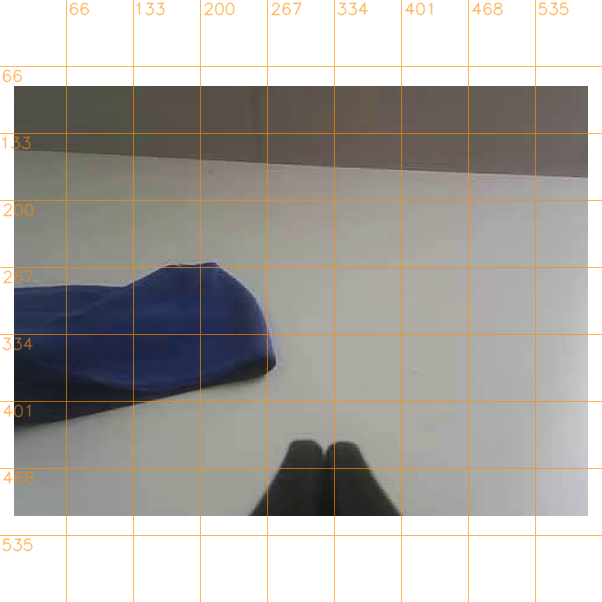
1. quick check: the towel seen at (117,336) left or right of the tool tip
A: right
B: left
B
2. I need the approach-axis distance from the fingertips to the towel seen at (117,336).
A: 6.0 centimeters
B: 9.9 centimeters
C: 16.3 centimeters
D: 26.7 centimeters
D
